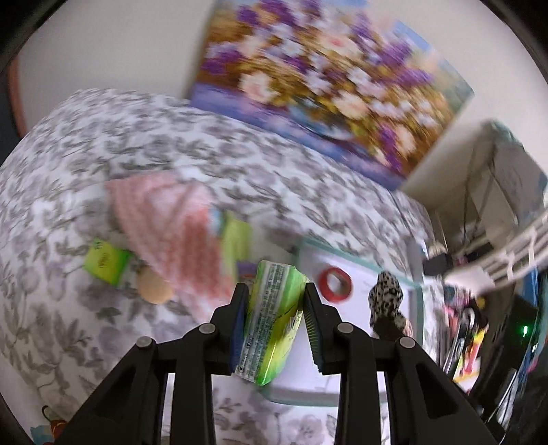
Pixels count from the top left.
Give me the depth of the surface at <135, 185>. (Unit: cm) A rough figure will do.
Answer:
Its depth is about 24cm.
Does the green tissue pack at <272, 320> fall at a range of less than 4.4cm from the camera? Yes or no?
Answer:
no
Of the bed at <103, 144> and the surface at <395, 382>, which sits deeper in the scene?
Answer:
The bed at <103, 144> is deeper.
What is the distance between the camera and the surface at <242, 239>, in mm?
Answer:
Around 293mm.
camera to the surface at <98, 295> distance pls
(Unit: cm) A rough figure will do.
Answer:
About 20cm from the camera.
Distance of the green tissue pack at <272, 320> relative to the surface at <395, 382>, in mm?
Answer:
I'd say 63mm.
